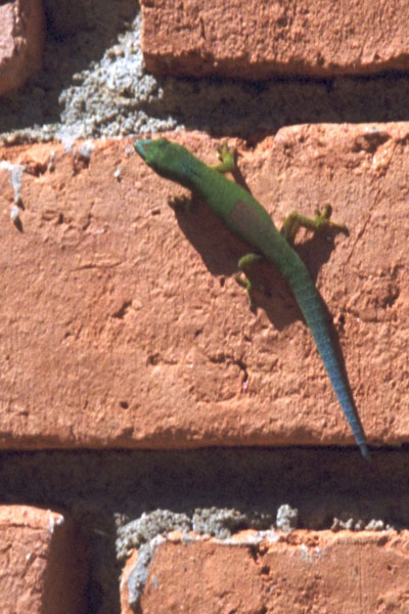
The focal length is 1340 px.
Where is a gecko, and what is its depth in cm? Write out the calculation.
Pixel: (263, 246)
Endpoints: (165, 138), (367, 457)
Size in pixels = sqrt((367 - 165)^2 + (457 - 138)^2) = 378 px
Actual size: about 9.7 cm
Depth = focal length * actual size / size in pixels = 1340 * 9.7 / 378 = 34.4 cm
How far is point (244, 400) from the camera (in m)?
0.339
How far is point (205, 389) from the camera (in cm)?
34.1
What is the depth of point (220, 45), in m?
0.351
